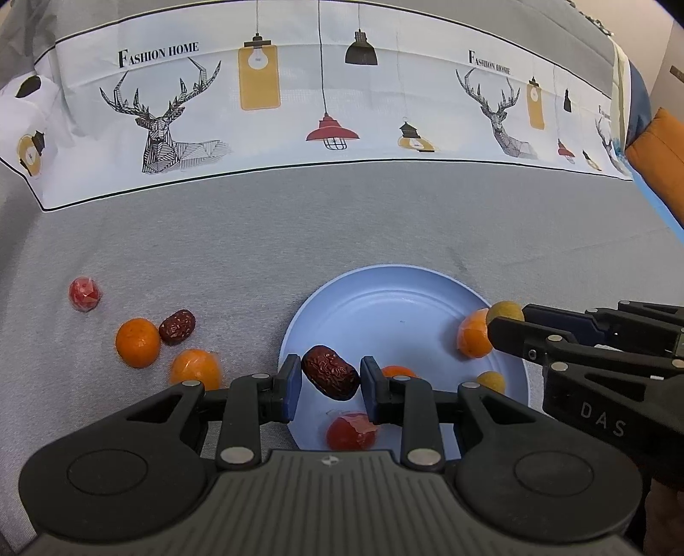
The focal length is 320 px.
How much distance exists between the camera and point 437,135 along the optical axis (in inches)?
19.22

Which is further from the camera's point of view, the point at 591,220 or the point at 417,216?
the point at 591,220

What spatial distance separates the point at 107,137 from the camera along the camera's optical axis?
351 millimetres

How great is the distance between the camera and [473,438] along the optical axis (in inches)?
2.86

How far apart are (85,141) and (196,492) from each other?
0.531 m

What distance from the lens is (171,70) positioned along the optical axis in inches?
13.74

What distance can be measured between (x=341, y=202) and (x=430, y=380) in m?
0.219

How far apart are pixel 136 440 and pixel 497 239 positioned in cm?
39.9

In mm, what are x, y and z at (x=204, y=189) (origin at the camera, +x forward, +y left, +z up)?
(346, 155, 117)

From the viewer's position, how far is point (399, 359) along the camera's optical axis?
9.71 inches

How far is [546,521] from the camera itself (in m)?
0.034

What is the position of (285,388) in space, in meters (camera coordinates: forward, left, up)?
(0.107, 0.017, -0.036)

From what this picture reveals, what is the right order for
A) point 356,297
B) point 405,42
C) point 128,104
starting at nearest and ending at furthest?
point 356,297 < point 128,104 < point 405,42

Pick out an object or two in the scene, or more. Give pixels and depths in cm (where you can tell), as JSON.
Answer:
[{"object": "red date", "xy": [330, 377], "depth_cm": 14.1}, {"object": "grey cloth", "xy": [257, 240], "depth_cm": 30.9}, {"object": "blue plate", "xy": [398, 295], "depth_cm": 27.7}, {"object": "red wrapped fruit", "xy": [84, 293], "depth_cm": 21.5}, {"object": "orange", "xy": [398, 370]}]

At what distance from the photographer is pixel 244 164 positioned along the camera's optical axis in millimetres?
382

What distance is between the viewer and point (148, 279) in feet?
0.862

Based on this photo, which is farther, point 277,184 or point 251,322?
point 277,184

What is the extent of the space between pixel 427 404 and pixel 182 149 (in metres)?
0.439
